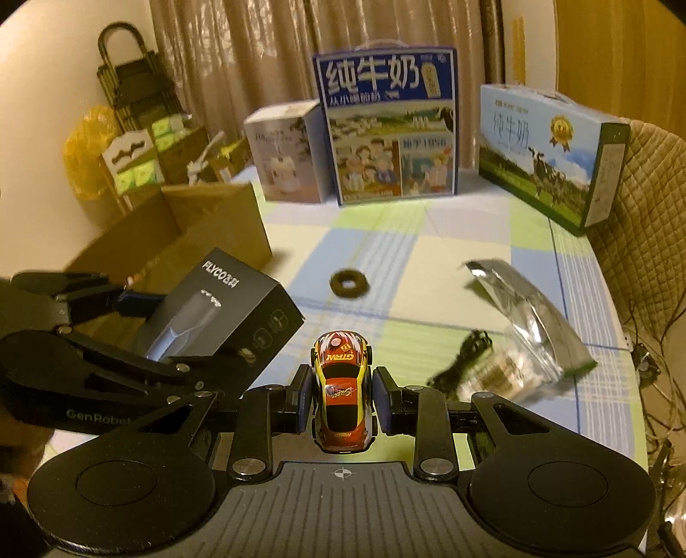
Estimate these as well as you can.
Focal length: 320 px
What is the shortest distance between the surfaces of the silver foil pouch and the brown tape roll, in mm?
approximately 122 mm
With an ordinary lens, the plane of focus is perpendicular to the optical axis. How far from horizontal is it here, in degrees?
approximately 50°
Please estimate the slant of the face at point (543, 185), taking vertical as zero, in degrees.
approximately 0°
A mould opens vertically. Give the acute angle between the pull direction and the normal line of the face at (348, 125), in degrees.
approximately 89°
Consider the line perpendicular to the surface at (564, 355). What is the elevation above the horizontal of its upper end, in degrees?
approximately 62°
